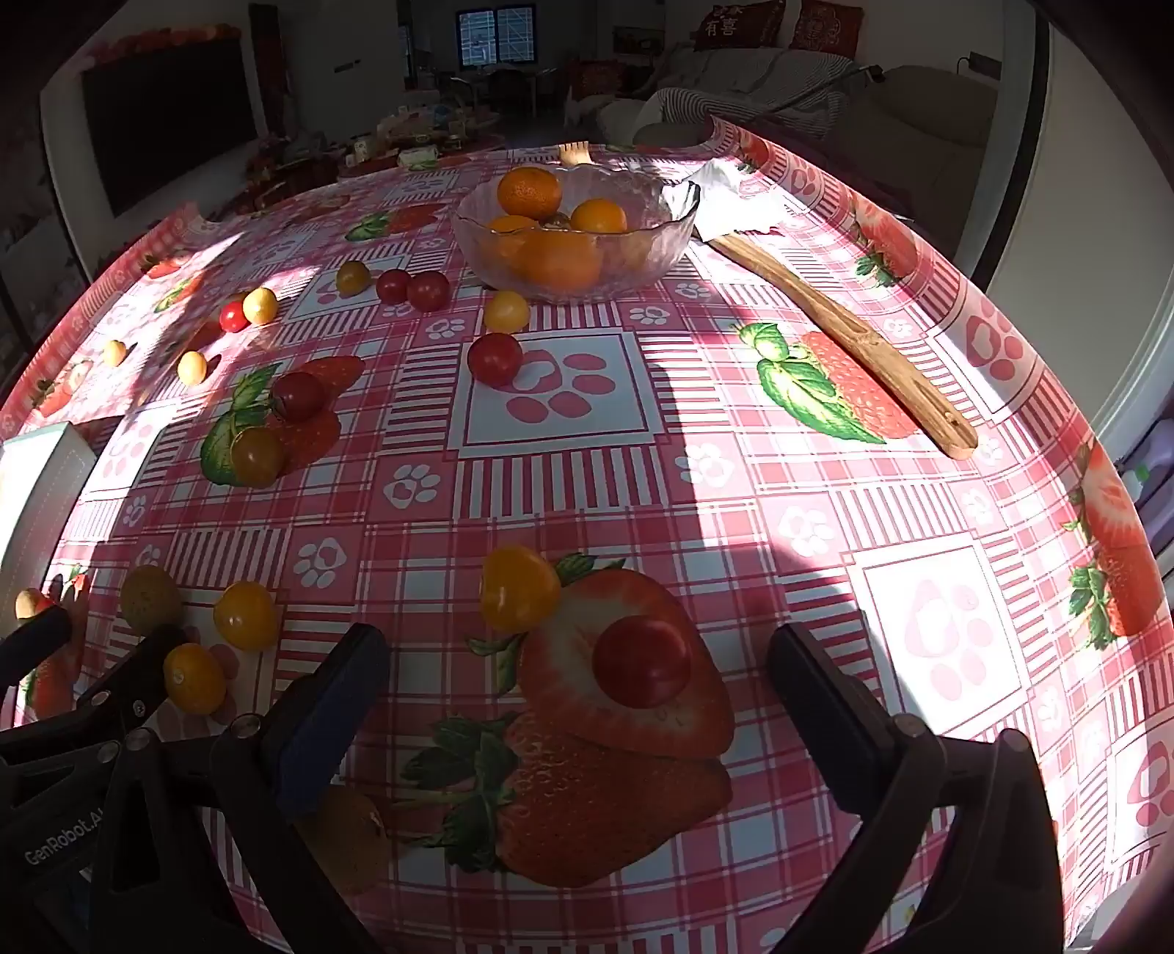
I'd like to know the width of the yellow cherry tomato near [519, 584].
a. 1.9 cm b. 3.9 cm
a.
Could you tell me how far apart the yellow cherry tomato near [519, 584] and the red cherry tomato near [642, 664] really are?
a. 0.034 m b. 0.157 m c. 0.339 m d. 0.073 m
a.
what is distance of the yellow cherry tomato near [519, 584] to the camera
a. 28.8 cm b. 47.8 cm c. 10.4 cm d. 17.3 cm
c.
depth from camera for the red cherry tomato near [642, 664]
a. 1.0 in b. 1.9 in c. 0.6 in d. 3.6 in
d.
